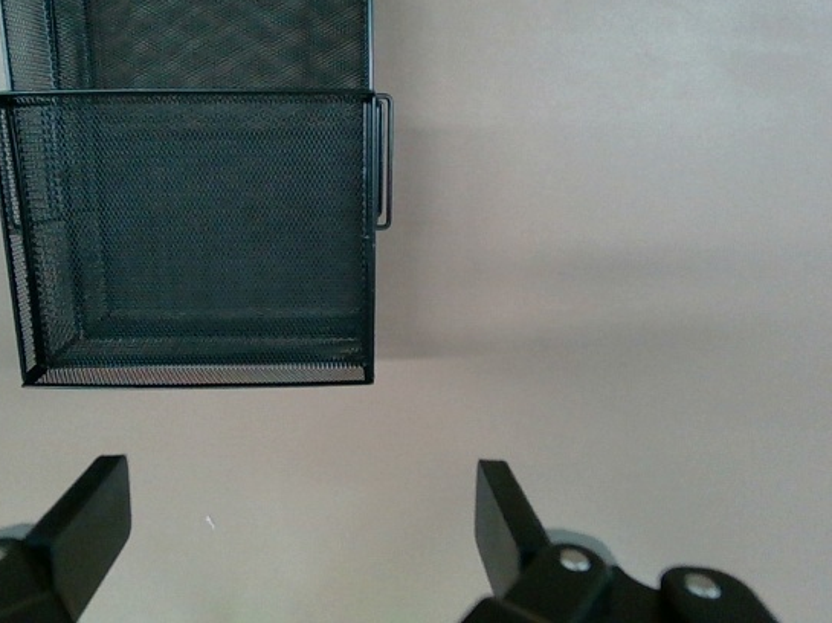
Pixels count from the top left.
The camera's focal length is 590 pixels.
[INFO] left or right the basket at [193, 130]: Left.
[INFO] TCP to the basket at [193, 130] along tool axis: 0.374 m.
